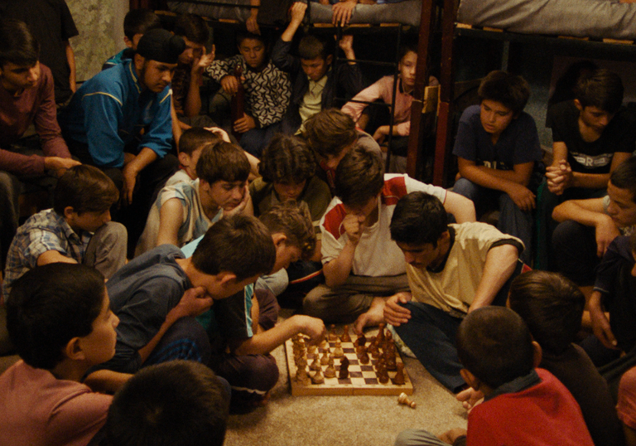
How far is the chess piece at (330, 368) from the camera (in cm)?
261.0
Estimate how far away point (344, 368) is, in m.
2.619
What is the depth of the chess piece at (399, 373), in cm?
260.5
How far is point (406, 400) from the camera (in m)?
2.500
